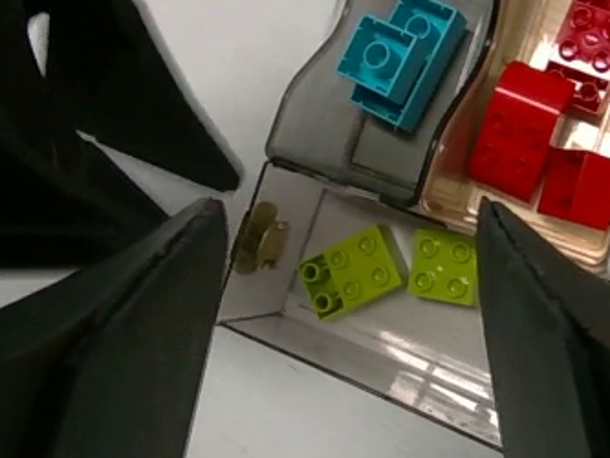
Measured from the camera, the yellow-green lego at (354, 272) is thirty-five centimetres away.
